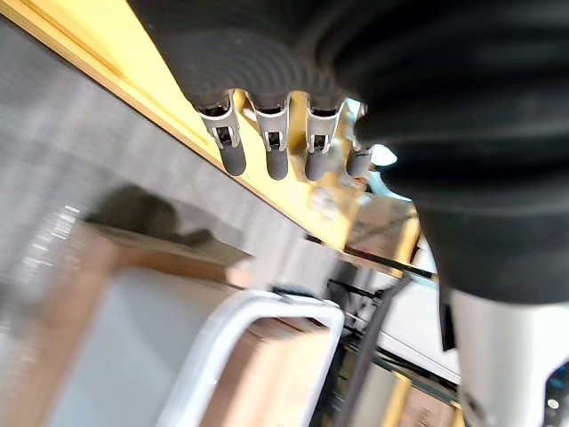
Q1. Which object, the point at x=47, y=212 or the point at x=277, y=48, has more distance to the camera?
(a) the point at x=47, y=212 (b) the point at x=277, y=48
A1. a

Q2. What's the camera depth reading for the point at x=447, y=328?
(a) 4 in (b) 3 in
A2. b

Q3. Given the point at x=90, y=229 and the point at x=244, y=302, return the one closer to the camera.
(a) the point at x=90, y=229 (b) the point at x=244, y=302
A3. b

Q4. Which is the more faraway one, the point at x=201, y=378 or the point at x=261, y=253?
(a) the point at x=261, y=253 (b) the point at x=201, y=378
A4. a

